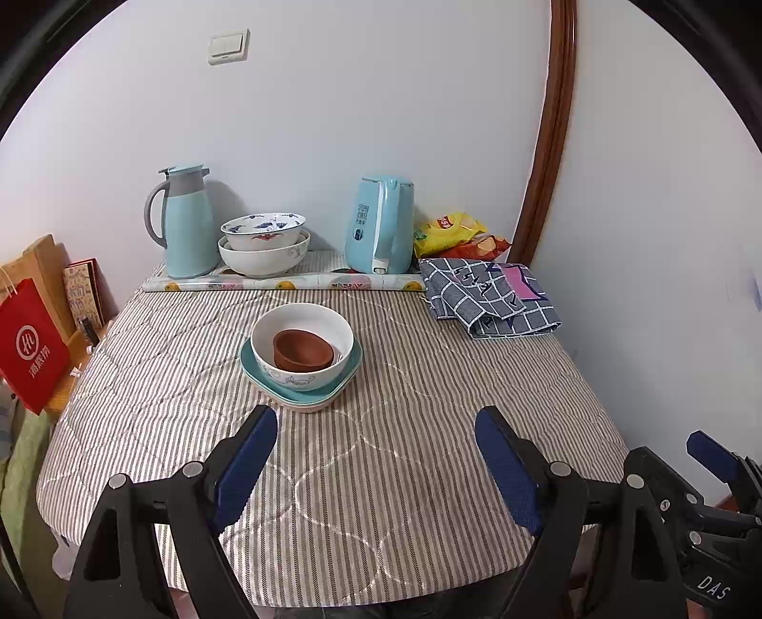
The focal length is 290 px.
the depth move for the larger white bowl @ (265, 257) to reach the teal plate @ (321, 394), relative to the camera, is closer
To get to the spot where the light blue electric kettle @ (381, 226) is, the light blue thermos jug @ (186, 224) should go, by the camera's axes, 15.4 inches to the right, 1.3 inches down and 0.7 inches forward.
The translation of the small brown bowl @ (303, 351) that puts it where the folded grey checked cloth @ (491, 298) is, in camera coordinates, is 12.3 inches to the right, 3.5 inches up and 7.6 inches forward.
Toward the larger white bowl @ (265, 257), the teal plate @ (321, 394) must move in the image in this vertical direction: up.
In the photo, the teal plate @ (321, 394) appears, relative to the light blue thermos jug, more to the right.
